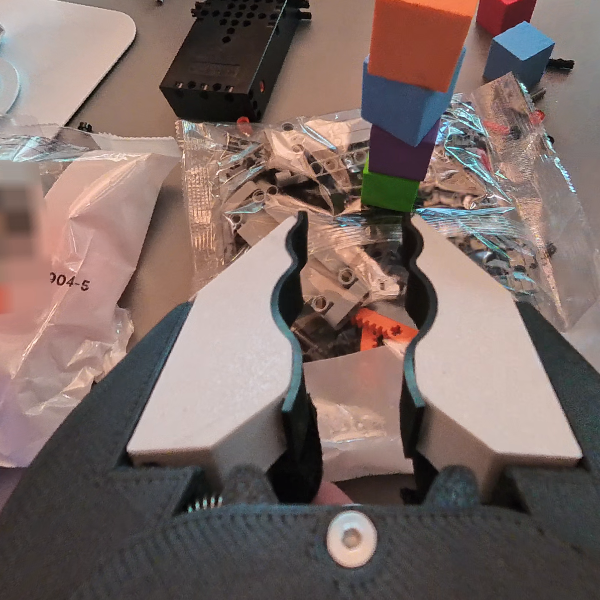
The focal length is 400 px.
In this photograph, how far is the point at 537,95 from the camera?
20.7 centimetres

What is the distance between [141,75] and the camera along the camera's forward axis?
284mm

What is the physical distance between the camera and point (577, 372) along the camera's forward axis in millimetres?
70

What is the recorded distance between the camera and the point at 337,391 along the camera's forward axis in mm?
162

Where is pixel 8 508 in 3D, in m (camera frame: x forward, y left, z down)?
(0.066, 0.039, 0.028)

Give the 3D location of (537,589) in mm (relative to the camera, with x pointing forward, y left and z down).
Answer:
(45, -27, 32)

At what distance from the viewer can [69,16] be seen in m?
0.317

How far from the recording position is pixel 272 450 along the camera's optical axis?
76 millimetres

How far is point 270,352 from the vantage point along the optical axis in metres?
0.083

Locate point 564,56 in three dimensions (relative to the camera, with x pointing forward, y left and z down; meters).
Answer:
(0.218, -0.169, -0.155)

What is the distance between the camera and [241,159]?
0.691 feet

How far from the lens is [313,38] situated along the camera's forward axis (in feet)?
0.871
